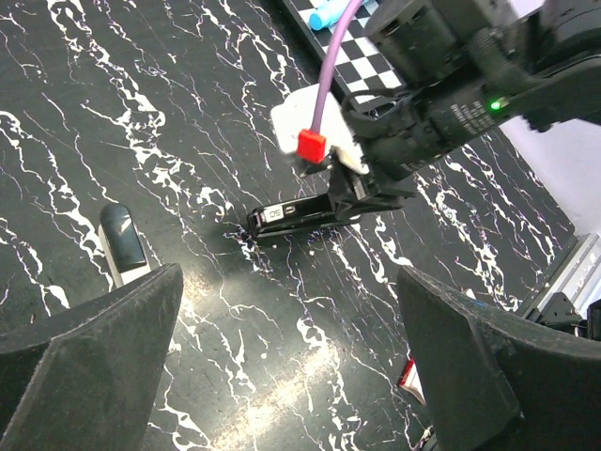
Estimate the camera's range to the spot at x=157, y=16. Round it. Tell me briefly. Estimated at 49 cm.
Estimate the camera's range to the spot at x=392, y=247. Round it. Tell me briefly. Estimated at 51 cm.
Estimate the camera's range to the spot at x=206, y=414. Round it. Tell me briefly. Estimated at 36 cm.
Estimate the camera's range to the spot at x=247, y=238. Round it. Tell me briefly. Estimated at 44 cm.
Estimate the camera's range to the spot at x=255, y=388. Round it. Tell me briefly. Estimated at 38 cm.
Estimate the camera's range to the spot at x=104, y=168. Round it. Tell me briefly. Estimated at 40 cm.
